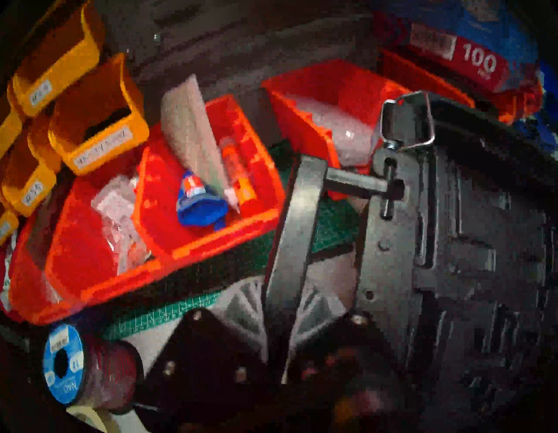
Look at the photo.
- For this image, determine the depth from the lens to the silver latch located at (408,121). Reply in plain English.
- About 5.0 inches.
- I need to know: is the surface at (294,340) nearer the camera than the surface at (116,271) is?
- Yep.
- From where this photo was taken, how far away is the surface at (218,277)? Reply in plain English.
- The camera is 9.9 inches from the surface at (218,277).
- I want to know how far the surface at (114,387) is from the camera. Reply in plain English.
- Roughly 6.2 inches from the viewpoint.
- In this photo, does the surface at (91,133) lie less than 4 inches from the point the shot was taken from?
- Nope.
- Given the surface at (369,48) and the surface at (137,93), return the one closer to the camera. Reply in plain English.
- The surface at (137,93) sits closer.
